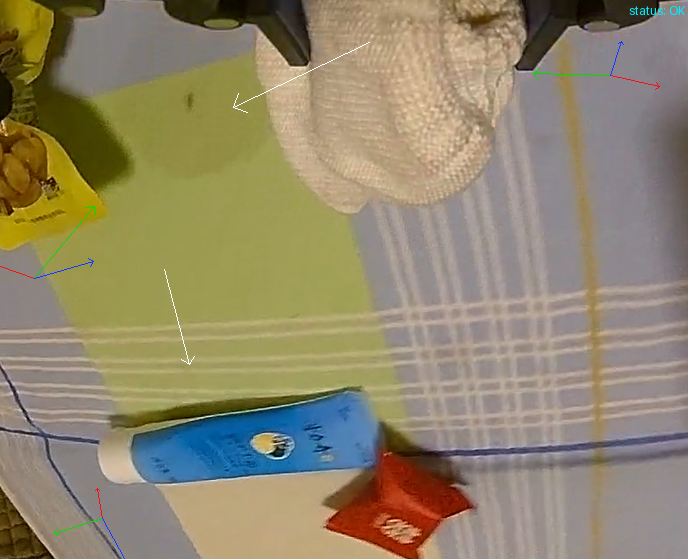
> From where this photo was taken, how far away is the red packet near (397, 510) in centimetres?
25.8 centimetres.
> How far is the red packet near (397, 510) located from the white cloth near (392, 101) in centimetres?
18.7 centimetres.
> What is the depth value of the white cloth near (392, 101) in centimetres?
12.2 centimetres.
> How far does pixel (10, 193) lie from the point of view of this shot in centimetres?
20.4 centimetres.
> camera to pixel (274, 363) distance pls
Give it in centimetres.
26.3 centimetres.
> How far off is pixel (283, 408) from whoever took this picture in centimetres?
27.3 centimetres.
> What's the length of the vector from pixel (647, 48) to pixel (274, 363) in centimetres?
18.1 centimetres.
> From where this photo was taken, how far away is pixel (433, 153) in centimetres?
12.7 centimetres.
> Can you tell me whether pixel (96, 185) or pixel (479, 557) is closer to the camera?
Pixel (96, 185).
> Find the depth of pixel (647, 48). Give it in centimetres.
16.1 centimetres.
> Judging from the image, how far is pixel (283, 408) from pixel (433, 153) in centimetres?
17.1 centimetres.
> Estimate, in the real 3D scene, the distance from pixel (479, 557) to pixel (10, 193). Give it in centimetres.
26.2 centimetres.
